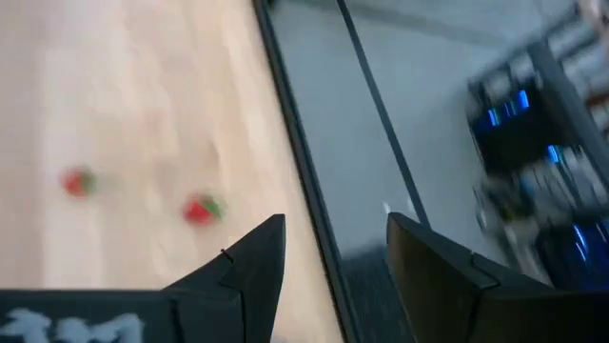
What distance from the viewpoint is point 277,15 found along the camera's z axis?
1889 millimetres

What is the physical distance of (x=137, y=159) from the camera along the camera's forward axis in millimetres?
374

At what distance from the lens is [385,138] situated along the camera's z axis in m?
1.880

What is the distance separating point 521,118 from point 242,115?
7.284ft

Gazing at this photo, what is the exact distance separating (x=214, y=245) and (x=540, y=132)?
2278mm

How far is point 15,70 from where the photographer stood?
35.2cm

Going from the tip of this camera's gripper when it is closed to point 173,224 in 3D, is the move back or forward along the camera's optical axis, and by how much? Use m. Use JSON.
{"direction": "forward", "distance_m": 0.256}

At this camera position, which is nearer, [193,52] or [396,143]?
[193,52]

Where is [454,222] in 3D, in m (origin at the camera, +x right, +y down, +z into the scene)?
(0.908, 0.296, 1.859)

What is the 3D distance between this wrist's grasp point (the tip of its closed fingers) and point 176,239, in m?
0.304

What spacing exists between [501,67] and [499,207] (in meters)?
1.123

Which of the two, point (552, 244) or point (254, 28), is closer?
point (254, 28)

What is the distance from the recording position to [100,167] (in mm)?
353

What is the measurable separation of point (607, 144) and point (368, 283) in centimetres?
189.7

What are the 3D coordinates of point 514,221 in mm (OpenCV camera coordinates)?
(1376, 315, 2004)

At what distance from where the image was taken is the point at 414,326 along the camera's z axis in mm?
86

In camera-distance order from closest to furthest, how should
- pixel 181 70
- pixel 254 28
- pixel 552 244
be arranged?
pixel 181 70 < pixel 254 28 < pixel 552 244

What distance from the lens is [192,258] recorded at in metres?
0.361

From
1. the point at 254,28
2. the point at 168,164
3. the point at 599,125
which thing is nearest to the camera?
the point at 168,164

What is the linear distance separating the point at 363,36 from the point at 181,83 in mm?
2049

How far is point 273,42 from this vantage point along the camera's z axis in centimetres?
52.5

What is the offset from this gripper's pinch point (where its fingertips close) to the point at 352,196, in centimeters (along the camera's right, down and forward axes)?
(23.8, 10.2, 148.8)

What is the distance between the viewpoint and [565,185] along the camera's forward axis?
2.058 metres

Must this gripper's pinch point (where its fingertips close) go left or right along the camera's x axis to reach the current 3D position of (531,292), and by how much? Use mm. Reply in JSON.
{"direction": "right", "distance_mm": 30}

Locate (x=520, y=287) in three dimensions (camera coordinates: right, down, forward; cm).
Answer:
(4.1, 2.1, 5.8)

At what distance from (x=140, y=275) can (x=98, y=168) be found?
13.3 centimetres

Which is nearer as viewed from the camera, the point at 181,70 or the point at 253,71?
the point at 181,70
